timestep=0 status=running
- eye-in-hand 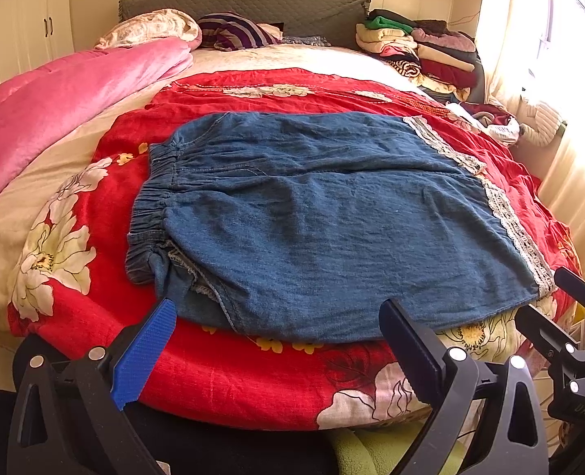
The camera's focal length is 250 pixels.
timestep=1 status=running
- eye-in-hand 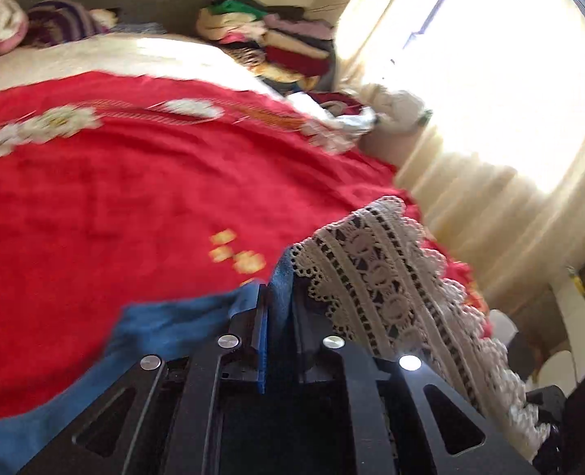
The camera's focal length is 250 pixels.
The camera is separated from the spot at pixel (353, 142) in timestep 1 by 140 centimeters.
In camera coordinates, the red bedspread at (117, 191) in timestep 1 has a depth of 18 centimeters.
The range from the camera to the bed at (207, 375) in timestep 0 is 14 centimeters.
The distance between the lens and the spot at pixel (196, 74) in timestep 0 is 58 centimeters.
